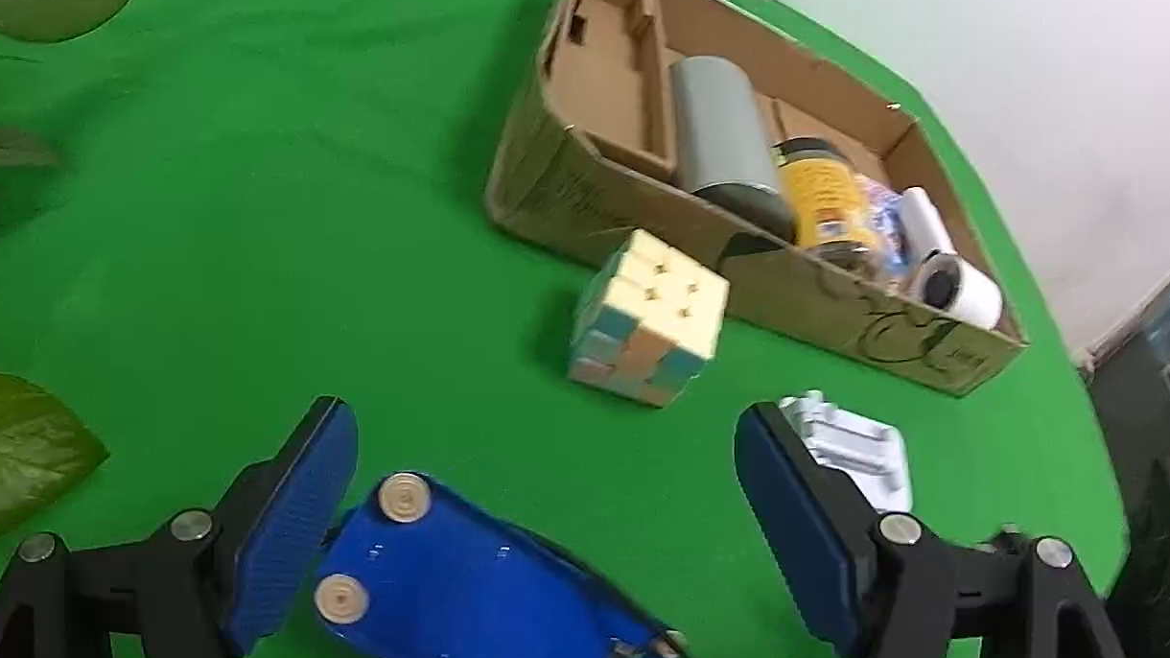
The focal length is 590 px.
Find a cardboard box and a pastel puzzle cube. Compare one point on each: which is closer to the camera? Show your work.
Cardboard box: at (585, 162), depth ≈ 29.6 cm
Pastel puzzle cube: at (648, 317), depth ≈ 26.2 cm
Comparison: 26.2 < 29.6
Closer: pastel puzzle cube
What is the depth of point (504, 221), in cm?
33.7
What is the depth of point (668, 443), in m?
0.29
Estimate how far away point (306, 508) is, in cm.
8.9
